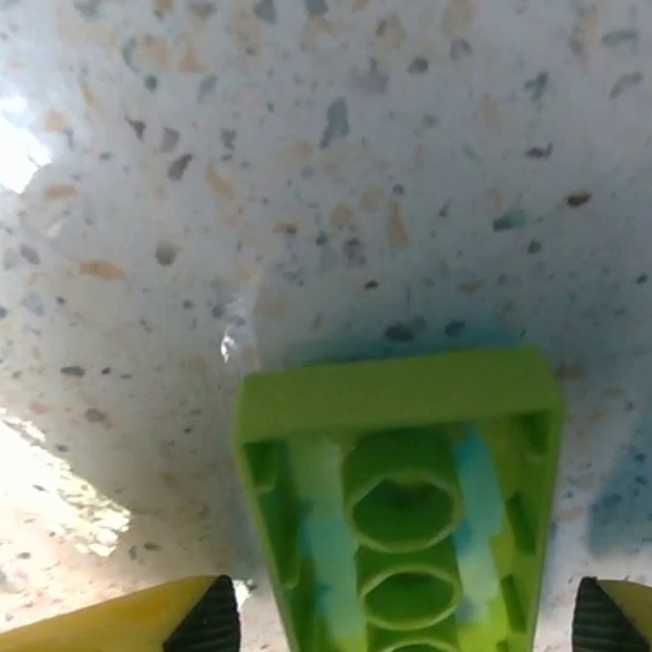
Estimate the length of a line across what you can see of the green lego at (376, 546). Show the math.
Real span ≈ 3.1 cm
Opposite edges: (267, 559), (546, 526)
Span in pixels = √((546 − 267)² + (559 − 526)²) = 281 px
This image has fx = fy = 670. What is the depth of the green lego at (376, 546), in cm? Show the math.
Depth = focal length × real span ÷ span in pixels = 670 × 3.1 ÷ 281 = 7.4 cm
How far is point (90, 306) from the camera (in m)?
0.068
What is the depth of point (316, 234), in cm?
6.5
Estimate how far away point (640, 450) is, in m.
0.088
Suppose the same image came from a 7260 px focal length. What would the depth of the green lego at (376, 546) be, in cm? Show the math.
Depth = focal length × real span ÷ span in pixels = 7260 × 3.1 ÷ 281 = 80.1 cm
